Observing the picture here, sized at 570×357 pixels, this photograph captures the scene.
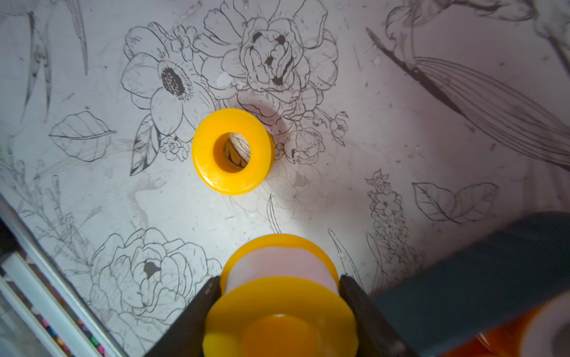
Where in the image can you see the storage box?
[462,278]

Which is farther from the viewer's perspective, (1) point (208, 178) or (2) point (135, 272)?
(2) point (135, 272)

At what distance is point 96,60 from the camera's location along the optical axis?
166 millimetres

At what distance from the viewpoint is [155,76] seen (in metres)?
0.17

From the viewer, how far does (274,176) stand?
0.554 feet

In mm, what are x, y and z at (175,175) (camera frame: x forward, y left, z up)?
(173, 91, 0)

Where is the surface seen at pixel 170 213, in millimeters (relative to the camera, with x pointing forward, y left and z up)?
(177, 97, -31)

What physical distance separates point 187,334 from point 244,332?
0.060 feet

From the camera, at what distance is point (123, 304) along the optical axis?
188 millimetres

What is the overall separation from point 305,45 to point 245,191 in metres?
0.12

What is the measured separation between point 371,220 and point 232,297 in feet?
0.45

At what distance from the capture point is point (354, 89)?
159 mm

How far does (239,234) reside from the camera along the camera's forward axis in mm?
175

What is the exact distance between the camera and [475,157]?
15.9cm

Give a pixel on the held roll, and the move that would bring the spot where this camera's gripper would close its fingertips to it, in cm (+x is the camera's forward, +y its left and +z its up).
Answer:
(279,308), offset (-3.1, 0.1, 1.1)

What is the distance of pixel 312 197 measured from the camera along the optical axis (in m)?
0.17

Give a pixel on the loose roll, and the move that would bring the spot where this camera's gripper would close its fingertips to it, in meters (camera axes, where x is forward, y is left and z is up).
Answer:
[232, 150], offset (0.073, 0.041, 0.070)

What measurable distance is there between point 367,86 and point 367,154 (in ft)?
0.16

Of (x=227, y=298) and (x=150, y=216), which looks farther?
(x=150, y=216)

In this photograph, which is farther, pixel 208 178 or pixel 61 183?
pixel 61 183
